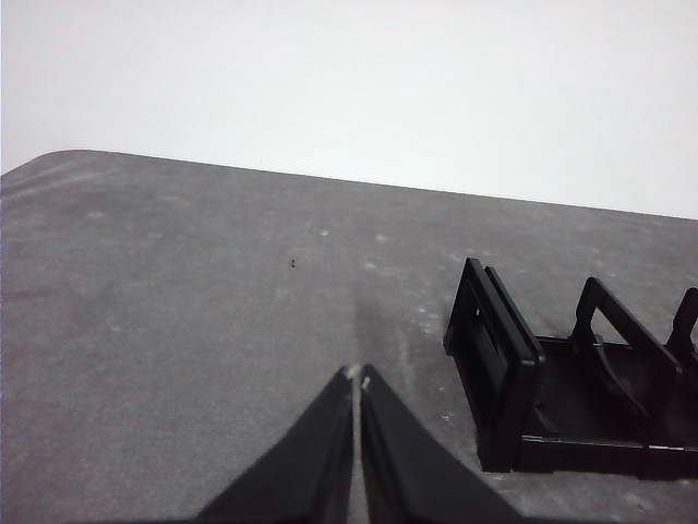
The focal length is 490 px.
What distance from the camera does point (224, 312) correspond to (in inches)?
15.45

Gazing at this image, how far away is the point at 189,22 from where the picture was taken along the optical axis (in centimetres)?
64.4

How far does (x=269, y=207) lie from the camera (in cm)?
60.4

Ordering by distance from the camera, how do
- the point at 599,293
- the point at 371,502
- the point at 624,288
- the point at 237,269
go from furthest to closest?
the point at 624,288
the point at 237,269
the point at 599,293
the point at 371,502

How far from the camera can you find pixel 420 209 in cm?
66.8

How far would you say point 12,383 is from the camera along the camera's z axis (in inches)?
11.74

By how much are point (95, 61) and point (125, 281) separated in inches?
16.08

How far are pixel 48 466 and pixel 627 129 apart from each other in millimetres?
767

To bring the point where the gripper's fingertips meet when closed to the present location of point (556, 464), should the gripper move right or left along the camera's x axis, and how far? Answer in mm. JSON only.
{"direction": "right", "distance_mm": 115}

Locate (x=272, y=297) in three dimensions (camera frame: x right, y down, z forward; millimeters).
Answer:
(-73, 30, 422)

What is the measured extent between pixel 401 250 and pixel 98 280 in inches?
11.58

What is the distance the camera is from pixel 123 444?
0.886 feet

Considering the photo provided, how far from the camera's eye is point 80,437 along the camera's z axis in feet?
0.89

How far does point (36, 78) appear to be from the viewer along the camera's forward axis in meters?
0.67

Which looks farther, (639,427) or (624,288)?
(624,288)

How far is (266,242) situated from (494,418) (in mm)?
311

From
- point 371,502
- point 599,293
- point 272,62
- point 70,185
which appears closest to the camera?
point 371,502

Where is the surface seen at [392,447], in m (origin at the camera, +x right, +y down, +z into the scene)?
(0.006, 0.031, 0.084)

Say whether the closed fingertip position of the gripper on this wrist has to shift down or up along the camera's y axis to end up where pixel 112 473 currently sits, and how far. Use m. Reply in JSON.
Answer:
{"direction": "down", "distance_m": 0.077}

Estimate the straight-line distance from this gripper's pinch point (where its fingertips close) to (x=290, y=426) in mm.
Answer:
190

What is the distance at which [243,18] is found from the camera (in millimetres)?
642

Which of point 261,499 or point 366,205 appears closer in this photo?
point 261,499

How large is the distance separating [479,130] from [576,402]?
0.46 meters

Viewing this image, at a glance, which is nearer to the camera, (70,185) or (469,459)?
(469,459)

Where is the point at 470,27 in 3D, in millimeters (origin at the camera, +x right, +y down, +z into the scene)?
(147, -306, 648)

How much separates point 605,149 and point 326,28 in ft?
1.41

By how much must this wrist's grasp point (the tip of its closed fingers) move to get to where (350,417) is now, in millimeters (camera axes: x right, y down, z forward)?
(-2, 2, -22)
